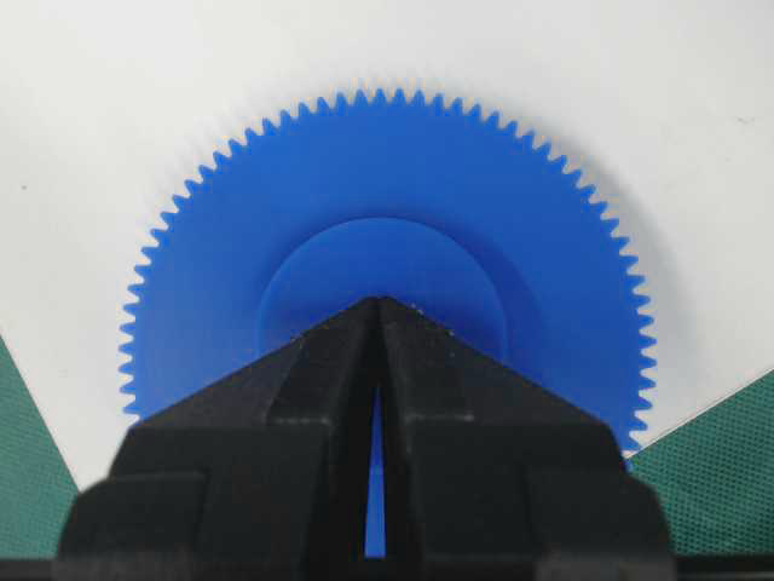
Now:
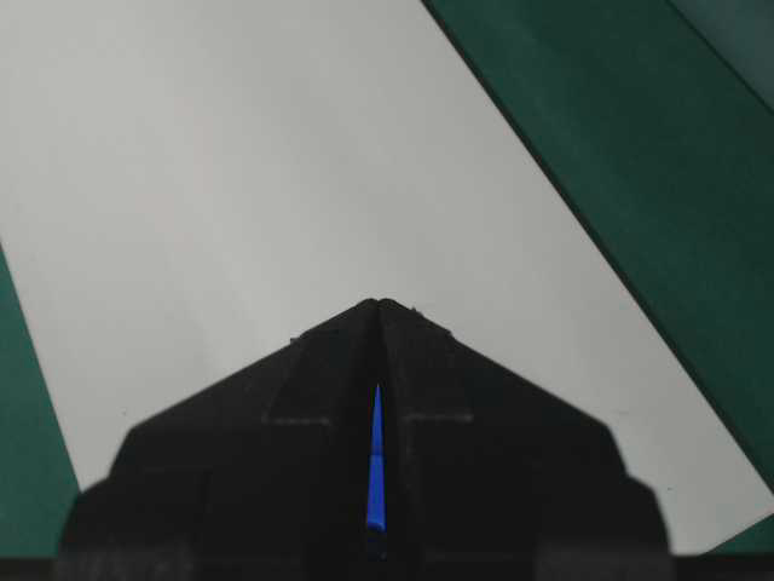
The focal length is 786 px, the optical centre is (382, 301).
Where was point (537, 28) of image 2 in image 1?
out of view
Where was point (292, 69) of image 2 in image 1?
out of view
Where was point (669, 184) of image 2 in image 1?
out of view
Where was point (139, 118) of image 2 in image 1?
out of view
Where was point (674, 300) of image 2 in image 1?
out of view
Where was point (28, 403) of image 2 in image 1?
out of view
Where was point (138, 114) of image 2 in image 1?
out of view
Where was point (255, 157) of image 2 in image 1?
out of view
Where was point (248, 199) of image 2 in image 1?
out of view
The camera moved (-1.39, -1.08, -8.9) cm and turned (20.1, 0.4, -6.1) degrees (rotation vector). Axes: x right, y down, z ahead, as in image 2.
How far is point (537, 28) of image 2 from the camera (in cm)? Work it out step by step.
Same point in image 1: out of view, so can't triangulate
Estimated depth: about 39.9 cm
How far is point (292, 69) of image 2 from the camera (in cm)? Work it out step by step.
Same point in image 1: out of view, so can't triangulate
Estimated depth: about 38.0 cm
